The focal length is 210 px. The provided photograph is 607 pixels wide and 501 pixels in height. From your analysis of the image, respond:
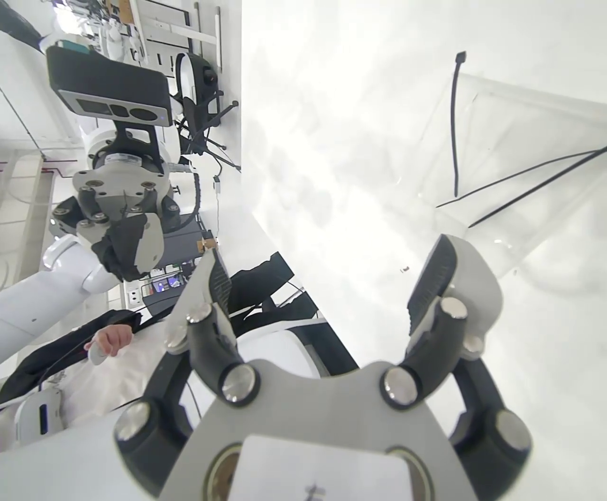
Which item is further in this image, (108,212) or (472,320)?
(108,212)

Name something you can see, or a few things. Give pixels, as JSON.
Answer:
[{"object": "loose zip tie", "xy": [454, 127]}, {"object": "clear tray", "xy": [521, 110]}]

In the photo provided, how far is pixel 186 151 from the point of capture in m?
2.156

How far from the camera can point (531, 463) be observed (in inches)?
6.71

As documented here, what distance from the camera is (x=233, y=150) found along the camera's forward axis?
2.550 metres

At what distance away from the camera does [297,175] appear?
1.151 feet

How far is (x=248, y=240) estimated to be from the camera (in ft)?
9.916

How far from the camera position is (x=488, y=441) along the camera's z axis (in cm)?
5.5

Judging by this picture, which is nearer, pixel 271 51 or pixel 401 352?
pixel 401 352

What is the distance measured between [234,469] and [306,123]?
1.097 ft

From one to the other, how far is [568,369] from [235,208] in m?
3.412

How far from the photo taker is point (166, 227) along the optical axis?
0.218 metres

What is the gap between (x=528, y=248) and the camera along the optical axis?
14.5 cm

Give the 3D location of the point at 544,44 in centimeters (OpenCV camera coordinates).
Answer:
(12.9, -10.9, 12.1)

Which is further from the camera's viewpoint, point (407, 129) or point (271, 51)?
point (271, 51)

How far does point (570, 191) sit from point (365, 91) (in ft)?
0.610

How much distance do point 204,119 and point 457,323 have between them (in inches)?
113.80

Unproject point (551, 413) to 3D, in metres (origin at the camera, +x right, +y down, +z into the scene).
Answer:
(0.169, 0.132, 0.154)
